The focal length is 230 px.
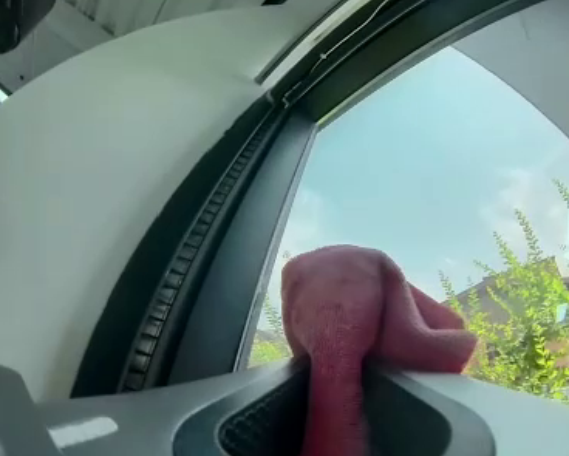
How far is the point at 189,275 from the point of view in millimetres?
214

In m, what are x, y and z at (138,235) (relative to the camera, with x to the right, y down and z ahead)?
(-0.155, 0.006, 0.239)

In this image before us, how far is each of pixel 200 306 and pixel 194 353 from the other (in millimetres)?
41

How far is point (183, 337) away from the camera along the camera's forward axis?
18.7 cm

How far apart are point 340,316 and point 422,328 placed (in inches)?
1.46

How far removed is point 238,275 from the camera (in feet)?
0.80

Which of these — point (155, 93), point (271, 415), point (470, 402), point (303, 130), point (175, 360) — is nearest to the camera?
point (470, 402)

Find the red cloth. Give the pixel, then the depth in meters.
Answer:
(339, 311), 0.095 meters

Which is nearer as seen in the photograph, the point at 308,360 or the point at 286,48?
the point at 308,360

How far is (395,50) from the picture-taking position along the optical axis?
304 millimetres

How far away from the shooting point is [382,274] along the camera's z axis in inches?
3.98

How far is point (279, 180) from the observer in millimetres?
338

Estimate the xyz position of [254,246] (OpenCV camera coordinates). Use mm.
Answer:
(-34, 21, 269)

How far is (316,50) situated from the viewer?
13.92 inches

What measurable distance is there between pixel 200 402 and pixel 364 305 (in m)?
0.07

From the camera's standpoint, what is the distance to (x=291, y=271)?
0.12m

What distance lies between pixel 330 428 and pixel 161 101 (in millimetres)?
409

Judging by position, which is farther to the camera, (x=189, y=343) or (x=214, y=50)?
(x=214, y=50)
